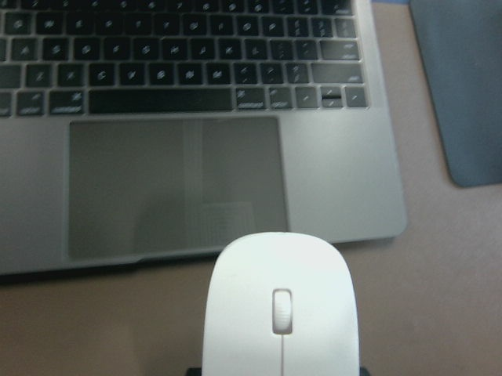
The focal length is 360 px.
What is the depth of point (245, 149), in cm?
24.7
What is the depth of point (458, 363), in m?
0.245
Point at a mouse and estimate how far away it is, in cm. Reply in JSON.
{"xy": [281, 312], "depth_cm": 12.4}
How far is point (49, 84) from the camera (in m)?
0.234
